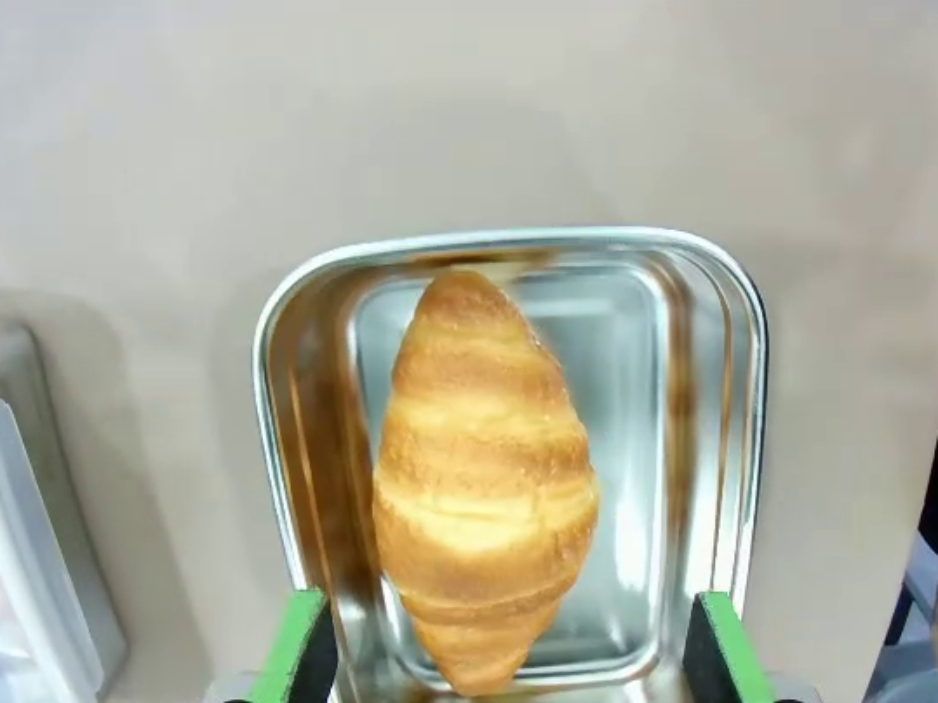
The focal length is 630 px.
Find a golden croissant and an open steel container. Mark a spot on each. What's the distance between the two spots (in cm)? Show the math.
Golden croissant: pixel (482, 496), depth ≈ 16.5 cm
Open steel container: pixel (721, 314), depth ≈ 16.1 cm
Difference in the image plane ≈ 8.0 cm
Depth difference = 16.5 - 16.1 = 0.4 cm
Distance = √(difference in the image plane² + depth difference²) = √(8.0² + 0.4²) = 8.0 cm
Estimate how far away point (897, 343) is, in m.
0.204
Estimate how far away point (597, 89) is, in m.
0.176
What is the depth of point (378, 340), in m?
0.199
